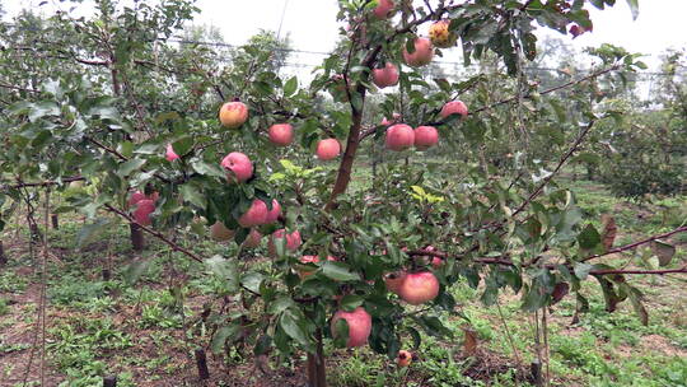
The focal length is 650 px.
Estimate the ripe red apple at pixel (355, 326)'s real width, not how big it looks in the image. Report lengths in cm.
7.7 centimeters
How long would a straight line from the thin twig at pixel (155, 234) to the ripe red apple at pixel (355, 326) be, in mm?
406 millimeters
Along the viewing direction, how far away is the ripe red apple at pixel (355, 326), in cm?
121.7 centimeters
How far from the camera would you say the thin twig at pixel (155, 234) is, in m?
1.195 meters
